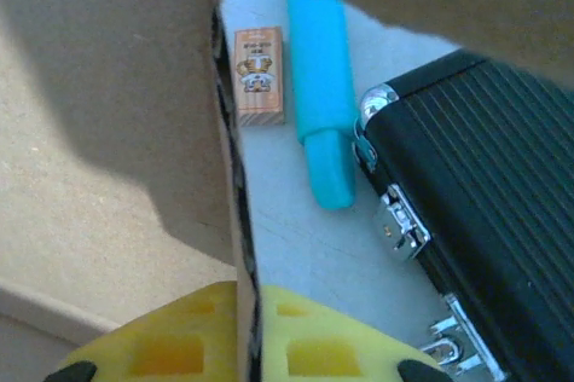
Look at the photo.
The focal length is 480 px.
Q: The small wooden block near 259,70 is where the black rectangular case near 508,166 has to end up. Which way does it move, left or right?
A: Left
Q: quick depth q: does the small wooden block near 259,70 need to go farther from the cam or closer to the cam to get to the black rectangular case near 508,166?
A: Closer
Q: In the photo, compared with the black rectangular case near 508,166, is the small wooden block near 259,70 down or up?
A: Up
